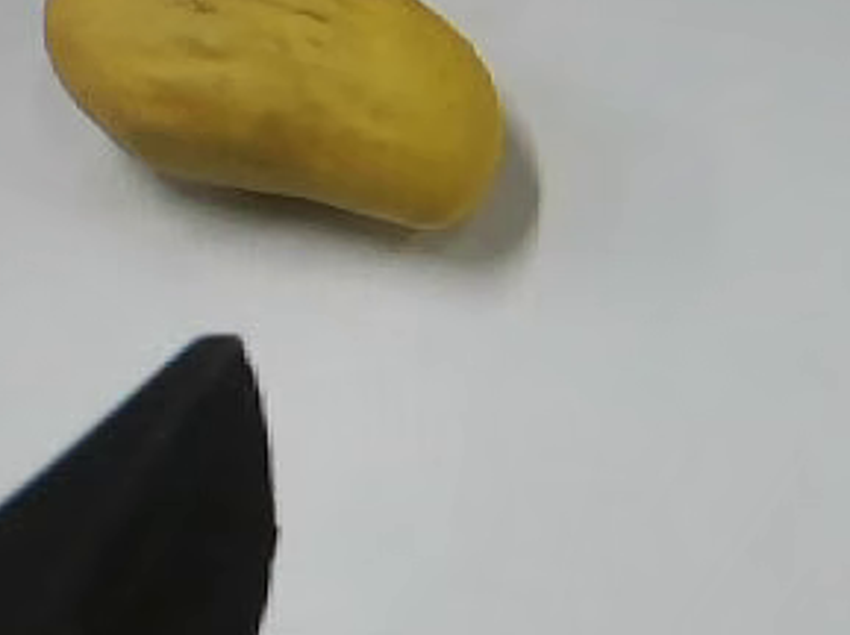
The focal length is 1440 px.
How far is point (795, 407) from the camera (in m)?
0.332
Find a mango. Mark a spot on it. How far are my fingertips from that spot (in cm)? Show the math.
Where the fingertips would meet: at (627, 452), depth ~ 12.1 cm
Mango: at (269, 72), depth ~ 31.5 cm
Ahead = object depth - fingertip depth = 31.5 - 12.1 = 19.4 cm
Right of the fingertips ~ -8.0 cm
Down from the fingertips ~ -4.2 cm
Total distance = sqrt(ahead**2 + right**2 + down**2) = sqrt(19.4**2 + (-8.0)**2 + (-4.2)**2) = 21.4 cm
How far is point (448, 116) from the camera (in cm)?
31.9
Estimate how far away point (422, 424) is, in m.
0.330
